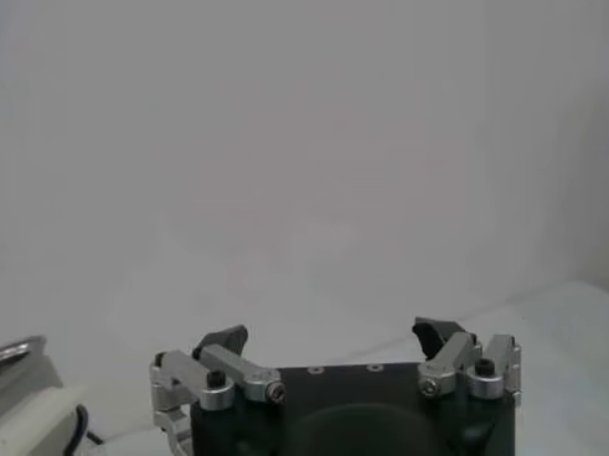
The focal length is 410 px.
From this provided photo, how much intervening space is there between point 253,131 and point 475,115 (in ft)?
0.865

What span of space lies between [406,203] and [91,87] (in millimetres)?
413

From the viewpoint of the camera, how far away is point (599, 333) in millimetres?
399

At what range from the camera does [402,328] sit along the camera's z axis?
0.554m

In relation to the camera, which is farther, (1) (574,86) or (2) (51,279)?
(2) (51,279)

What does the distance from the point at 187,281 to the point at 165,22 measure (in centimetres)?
32.1

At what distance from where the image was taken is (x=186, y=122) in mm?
503

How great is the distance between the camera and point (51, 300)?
0.592 m

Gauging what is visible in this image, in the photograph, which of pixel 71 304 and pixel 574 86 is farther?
pixel 71 304

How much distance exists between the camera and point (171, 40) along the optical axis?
0.480 m

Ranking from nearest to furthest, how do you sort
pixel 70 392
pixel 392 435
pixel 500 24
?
pixel 392 435
pixel 70 392
pixel 500 24

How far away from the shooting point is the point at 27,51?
50.1 centimetres

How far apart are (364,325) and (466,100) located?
31.2 centimetres

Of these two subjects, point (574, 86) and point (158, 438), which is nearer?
point (574, 86)

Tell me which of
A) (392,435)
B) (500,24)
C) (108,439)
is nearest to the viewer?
(392,435)

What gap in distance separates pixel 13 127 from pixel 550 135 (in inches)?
26.14

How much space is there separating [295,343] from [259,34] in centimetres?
39.8

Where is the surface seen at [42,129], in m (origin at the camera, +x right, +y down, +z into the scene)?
(-0.332, -0.125, 0.521)

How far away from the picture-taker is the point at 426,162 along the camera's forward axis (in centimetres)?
49.4

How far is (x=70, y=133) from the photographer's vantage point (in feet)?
1.702

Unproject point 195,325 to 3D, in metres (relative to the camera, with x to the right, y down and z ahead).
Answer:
(-0.154, 0.137, 0.574)

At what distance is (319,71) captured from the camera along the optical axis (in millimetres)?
477

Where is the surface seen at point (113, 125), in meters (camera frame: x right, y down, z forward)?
(-0.238, -0.127, 0.512)
